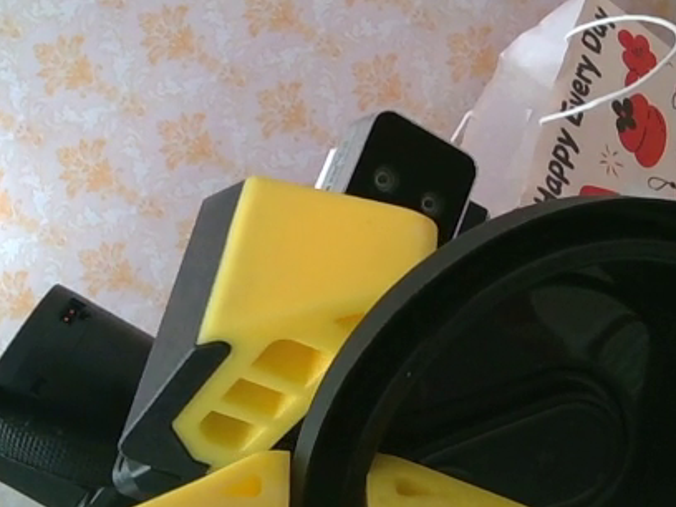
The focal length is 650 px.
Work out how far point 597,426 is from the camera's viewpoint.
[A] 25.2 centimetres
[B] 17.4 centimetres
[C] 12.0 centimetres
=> C
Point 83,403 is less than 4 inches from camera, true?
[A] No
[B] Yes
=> A
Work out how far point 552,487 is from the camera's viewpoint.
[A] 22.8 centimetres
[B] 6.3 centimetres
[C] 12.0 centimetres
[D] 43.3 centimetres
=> C
